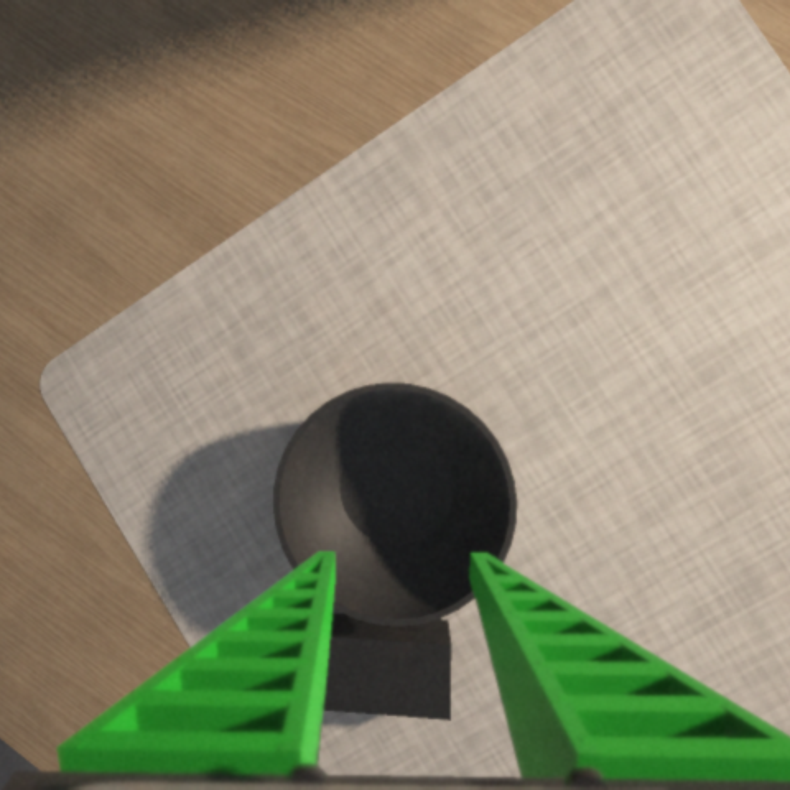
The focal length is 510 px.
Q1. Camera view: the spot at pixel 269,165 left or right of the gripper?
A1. Looks like left.

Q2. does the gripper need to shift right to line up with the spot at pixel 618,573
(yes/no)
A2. yes

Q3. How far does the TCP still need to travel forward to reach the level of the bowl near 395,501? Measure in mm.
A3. 111 millimetres from the fingertips.

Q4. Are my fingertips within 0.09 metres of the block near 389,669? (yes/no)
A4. no

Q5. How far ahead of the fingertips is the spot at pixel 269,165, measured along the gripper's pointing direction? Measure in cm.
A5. The spot at pixel 269,165 is 15.8 centimetres ahead.

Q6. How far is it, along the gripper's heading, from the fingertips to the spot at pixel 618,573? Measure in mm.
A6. Around 97 millimetres to go.

